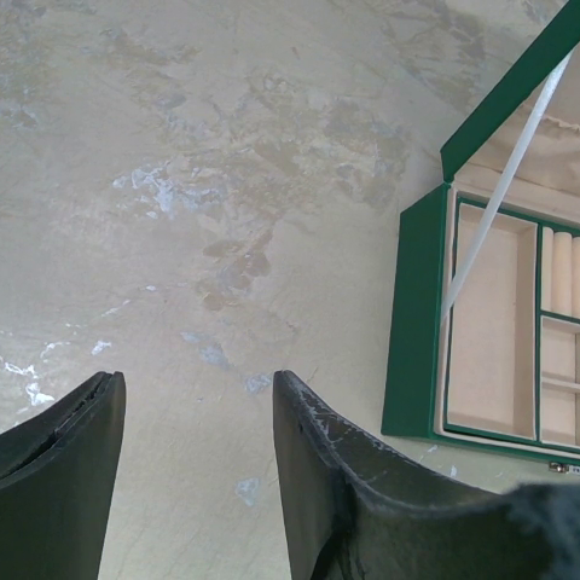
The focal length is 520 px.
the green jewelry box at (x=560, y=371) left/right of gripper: right
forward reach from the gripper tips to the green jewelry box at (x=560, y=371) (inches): 4.6
